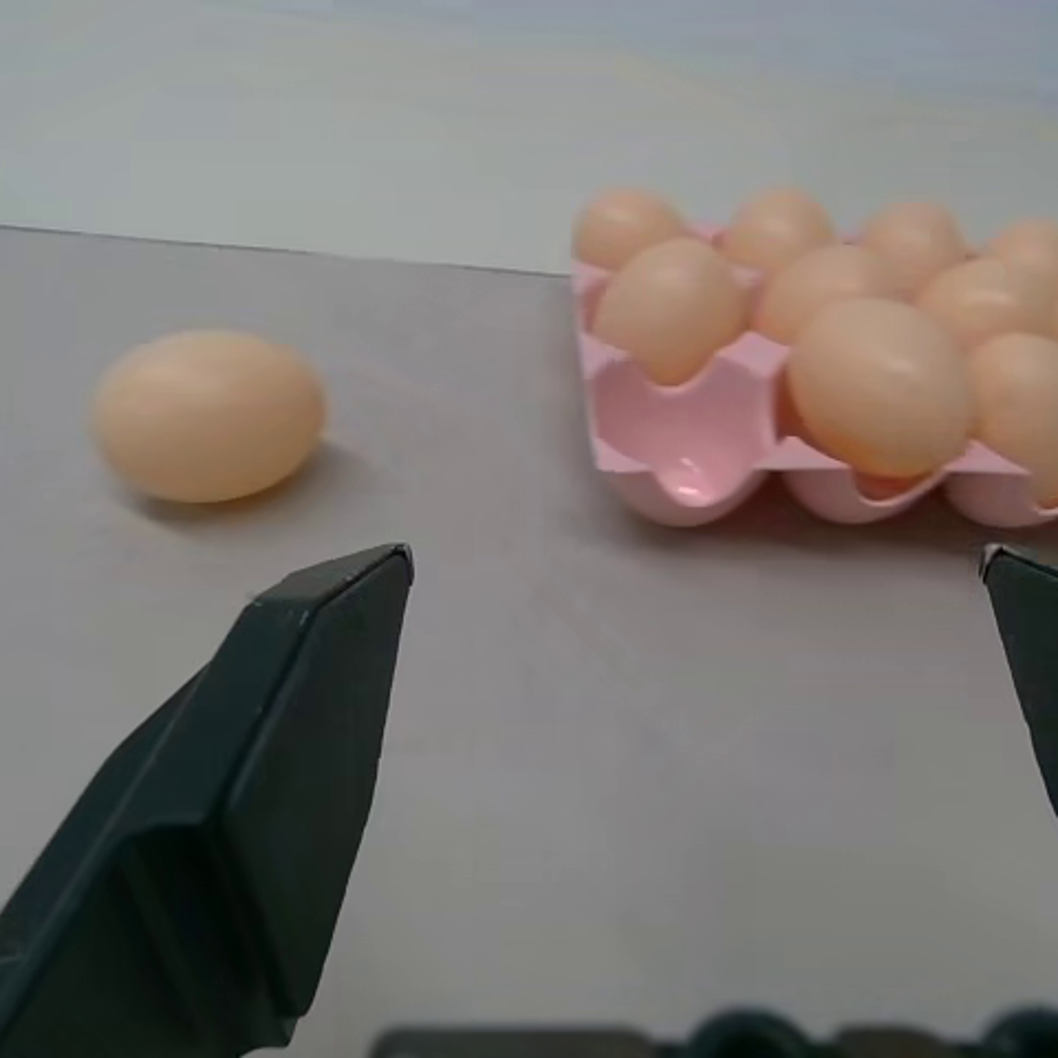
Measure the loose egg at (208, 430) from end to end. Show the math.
Actual span ≈ 3.8 cm
Endpoints: (208, 329), (208, 503)
Span in pixels = 503 − 329 = 174 px
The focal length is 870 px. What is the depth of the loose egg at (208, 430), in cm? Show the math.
Distance = focal length × actual span ÷ span in pixels = 870 × 3.8 ÷ 174 = 19.0 cm
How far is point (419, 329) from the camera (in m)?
0.27
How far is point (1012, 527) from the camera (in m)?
0.22
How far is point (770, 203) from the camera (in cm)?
27.7
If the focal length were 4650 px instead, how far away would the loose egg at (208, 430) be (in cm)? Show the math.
Distance = focal length × actual span ÷ span in pixels = 4650 × 3.8 ÷ 174 = 101.6 cm
